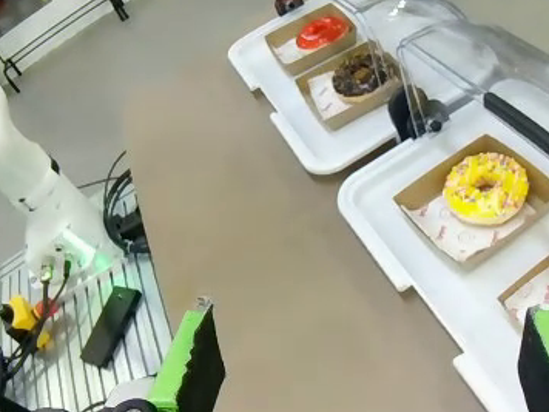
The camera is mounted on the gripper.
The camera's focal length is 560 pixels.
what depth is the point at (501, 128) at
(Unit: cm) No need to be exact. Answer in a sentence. In camera coordinates, the point at (501, 128) has a depth of 65 cm.
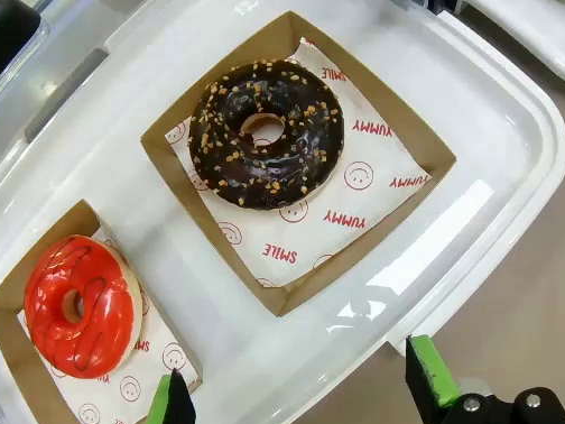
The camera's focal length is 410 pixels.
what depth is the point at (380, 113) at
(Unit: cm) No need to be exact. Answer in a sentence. In camera coordinates, the point at (380, 113) has a depth of 24 cm.
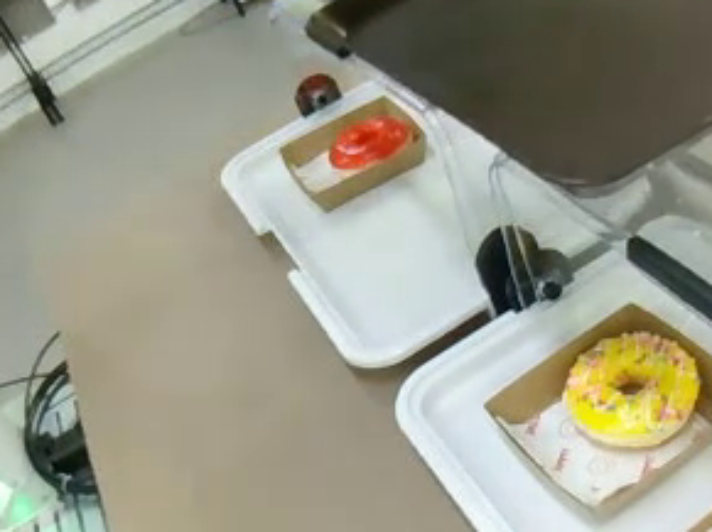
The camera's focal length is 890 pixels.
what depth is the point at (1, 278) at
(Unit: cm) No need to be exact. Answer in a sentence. In camera coordinates, the point at (1, 278) has a depth of 305 cm.
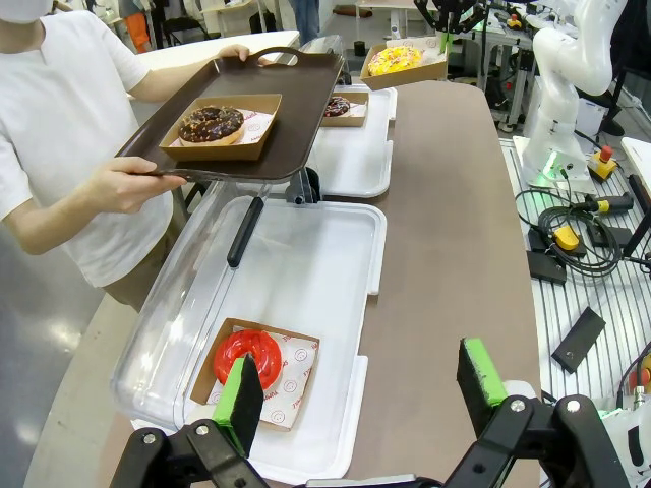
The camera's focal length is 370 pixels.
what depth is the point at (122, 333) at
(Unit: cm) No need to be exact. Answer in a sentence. In camera coordinates, the point at (122, 333) has a depth of 154 cm.
